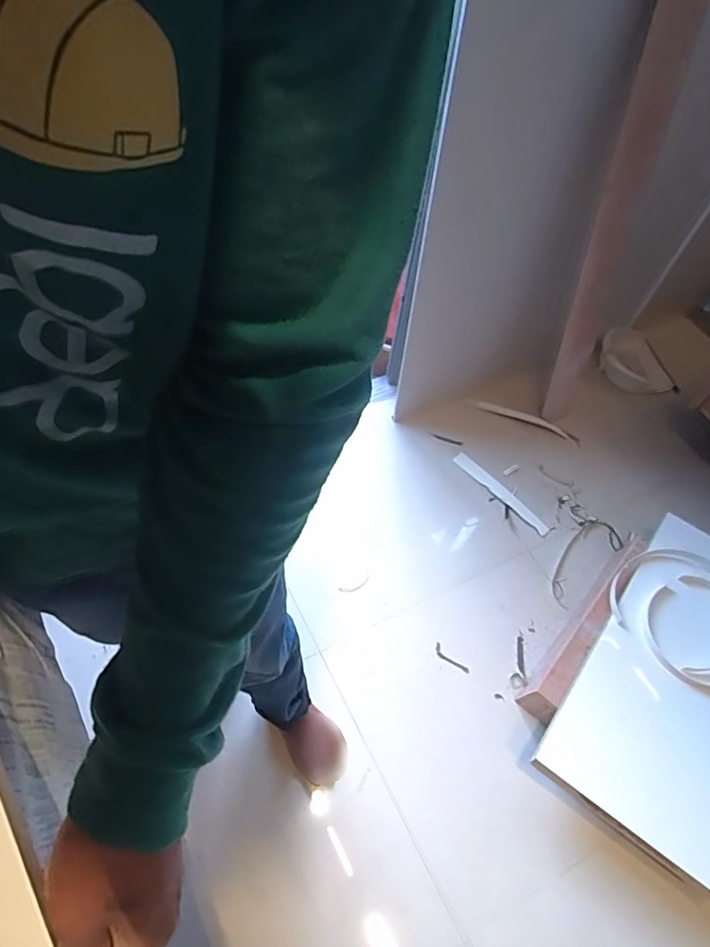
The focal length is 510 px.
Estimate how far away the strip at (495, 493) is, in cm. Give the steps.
Edge pixels: (456, 455), (548, 533)
Physical span ≈ 32.5 cm
Span in pixels = √((548 − 456)² + (533 − 455)²) = 121 px
Distance from the camera = focal length × physical span ÷ span in pixels = 510 × 32.5 ÷ 121 = 137.0 cm
